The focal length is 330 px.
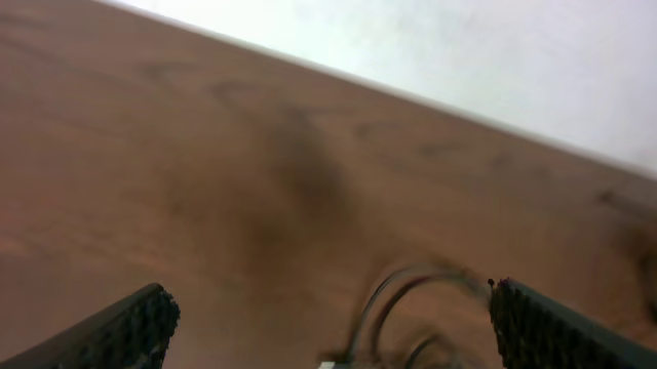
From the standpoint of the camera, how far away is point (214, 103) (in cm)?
42.9

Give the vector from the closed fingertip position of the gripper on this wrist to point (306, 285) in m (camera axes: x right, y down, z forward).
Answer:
(-0.026, 0.075, 0.262)

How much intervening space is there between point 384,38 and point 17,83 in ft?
1.45

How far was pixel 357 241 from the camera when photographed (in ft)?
1.31

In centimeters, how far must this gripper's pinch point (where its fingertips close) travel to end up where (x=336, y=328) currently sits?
27.7

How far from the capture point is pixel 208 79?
443 mm

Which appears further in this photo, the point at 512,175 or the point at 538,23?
the point at 512,175

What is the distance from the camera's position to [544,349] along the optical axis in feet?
0.23

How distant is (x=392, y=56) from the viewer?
490mm

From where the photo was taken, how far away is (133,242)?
32.5cm

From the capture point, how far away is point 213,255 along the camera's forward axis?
0.34 meters

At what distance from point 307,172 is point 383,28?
225mm

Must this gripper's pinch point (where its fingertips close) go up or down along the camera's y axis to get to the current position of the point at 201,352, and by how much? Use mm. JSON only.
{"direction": "down", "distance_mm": 119}

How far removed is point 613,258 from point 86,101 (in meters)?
0.77

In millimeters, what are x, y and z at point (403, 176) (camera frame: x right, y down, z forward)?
(102, -11, 469)

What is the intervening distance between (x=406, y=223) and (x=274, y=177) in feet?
0.58

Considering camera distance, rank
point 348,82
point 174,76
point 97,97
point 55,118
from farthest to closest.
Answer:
point 348,82 > point 174,76 > point 97,97 > point 55,118

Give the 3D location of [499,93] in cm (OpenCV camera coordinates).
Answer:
(27.0, -14.6, 53.3)

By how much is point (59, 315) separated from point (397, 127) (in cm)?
45.0

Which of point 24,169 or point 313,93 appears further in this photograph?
point 313,93

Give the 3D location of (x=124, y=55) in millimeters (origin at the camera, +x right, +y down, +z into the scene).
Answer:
(-263, -164, 420)

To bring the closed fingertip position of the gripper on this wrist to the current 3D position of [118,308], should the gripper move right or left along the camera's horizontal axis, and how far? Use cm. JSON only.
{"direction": "left", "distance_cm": 4.7}

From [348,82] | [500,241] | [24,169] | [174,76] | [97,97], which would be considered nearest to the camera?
[24,169]

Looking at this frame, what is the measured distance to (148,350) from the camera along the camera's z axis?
0.279ft

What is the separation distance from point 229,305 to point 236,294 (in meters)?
0.01

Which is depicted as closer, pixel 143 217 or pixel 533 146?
pixel 143 217

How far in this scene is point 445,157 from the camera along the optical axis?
1.680 ft
